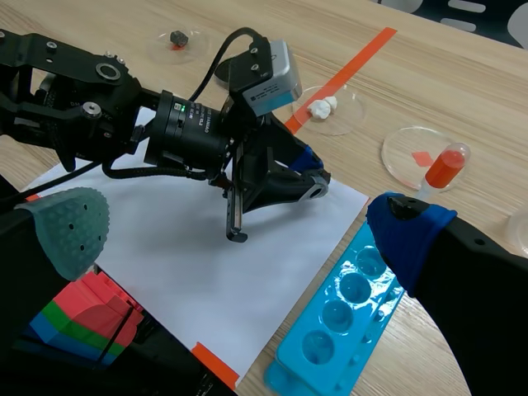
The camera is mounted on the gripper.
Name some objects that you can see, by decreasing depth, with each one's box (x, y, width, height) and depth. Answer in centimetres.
1. clear petri dish: [147, 26, 63, 38], 48.7 cm
2. clear petri dish: [290, 85, 76, 51], 40.6 cm
3. orange tape strip: [285, 27, 112, 107], 40.3 cm
4. white lump: [308, 97, 29, 23], 39.3 cm
5. clear petri dish: [381, 126, 87, 66], 36.8 cm
6. white paper sheet: [45, 168, 322, 212], 30.6 cm
7. test tube with orange cap: [416, 143, 54, 58], 28.3 cm
8. red plastic block: [54, 272, 89, 74], 25.6 cm
9. orange tape strip: [191, 342, 48, 48], 25.0 cm
10. blue test tube rack: [264, 223, 139, 173], 24.2 cm

